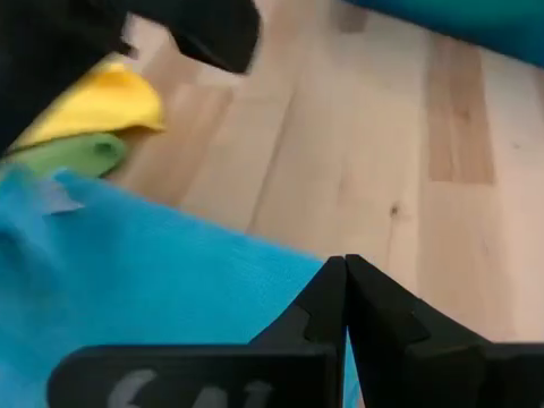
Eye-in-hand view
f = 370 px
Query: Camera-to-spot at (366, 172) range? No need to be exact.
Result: about 22 centimetres
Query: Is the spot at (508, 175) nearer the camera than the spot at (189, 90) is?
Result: yep
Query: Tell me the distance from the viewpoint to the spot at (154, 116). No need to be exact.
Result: about 26 centimetres
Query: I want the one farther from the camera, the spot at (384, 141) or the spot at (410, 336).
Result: the spot at (384, 141)
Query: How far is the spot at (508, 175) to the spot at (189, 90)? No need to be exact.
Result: about 23 centimetres
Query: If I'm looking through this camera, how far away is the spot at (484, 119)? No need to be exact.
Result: about 23 centimetres
